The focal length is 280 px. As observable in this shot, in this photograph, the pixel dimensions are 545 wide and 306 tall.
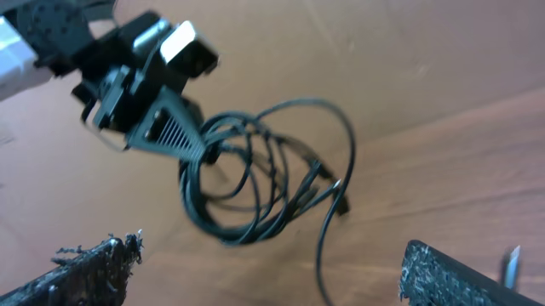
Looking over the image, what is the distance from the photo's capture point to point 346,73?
62.9cm

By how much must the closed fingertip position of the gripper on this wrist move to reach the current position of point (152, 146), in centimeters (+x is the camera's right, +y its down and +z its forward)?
(-10.9, -3.9, 15.9)

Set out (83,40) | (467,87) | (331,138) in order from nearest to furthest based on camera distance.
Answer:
1. (83,40)
2. (467,87)
3. (331,138)

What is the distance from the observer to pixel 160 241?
0.959 metres

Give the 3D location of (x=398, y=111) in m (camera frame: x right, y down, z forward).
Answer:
(0.286, -0.089, 0.612)

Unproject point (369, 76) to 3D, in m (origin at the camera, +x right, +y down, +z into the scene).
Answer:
(0.217, -0.166, 0.604)

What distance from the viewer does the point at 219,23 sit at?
0.736 metres

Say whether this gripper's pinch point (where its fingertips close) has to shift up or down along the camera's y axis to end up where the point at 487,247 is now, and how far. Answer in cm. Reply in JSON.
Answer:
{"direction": "down", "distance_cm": 6.5}

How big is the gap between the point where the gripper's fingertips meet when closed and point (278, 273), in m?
0.389

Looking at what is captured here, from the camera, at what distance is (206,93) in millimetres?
920

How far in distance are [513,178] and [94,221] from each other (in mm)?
1021

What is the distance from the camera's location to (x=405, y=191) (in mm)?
432

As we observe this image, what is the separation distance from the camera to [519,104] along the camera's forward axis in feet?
1.471

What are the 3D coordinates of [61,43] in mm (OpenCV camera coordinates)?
(-211, -109, 277)

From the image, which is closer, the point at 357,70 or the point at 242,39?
the point at 357,70

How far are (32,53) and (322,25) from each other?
508 mm

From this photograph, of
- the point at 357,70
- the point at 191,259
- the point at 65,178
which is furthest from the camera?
the point at 65,178

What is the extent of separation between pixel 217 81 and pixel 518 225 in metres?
0.775

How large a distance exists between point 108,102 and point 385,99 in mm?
547

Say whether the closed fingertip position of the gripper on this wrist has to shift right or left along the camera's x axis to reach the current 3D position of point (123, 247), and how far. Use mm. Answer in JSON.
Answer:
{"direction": "left", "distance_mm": 46}

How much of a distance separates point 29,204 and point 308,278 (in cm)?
81.8

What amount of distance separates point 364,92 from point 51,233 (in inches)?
36.84

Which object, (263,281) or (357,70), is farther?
(357,70)

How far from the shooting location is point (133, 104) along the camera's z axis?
25.8cm

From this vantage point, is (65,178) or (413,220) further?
(65,178)

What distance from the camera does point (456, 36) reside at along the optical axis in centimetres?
48.4

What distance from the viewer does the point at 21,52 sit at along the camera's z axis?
27.1 cm
